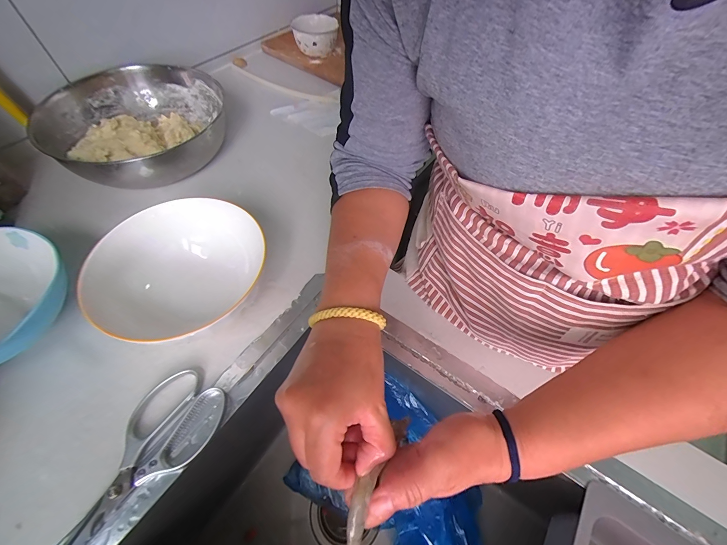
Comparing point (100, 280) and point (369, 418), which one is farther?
point (100, 280)

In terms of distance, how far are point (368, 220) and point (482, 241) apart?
11.0 centimetres

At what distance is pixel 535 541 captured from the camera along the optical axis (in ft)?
1.561

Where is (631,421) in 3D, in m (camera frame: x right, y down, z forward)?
(0.178, 0.098, 0.204)

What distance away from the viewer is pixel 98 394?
1.209 feet

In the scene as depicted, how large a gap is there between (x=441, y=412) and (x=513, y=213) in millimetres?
348

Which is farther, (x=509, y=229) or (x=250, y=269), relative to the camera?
(x=250, y=269)

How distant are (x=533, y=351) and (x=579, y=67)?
267 mm

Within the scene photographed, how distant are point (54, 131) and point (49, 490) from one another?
55.7cm

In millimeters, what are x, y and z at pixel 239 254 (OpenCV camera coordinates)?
(-168, -24, 419)

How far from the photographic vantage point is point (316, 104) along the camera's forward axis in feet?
2.335

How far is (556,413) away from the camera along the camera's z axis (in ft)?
0.720

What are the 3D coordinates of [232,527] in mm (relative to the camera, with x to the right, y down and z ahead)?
(-195, 380, 459)

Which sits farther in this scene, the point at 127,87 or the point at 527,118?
the point at 127,87

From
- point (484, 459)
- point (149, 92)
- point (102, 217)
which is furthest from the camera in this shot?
point (149, 92)

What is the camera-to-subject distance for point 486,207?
23.1 centimetres

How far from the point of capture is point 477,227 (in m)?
0.288

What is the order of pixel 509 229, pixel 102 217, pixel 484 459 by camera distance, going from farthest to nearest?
pixel 102 217 > pixel 509 229 > pixel 484 459

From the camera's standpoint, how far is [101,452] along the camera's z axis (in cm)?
33.5

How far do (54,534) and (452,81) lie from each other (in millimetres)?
526

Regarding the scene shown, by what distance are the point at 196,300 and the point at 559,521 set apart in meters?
0.513

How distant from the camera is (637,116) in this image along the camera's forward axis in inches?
6.25

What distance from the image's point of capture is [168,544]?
41.8 centimetres
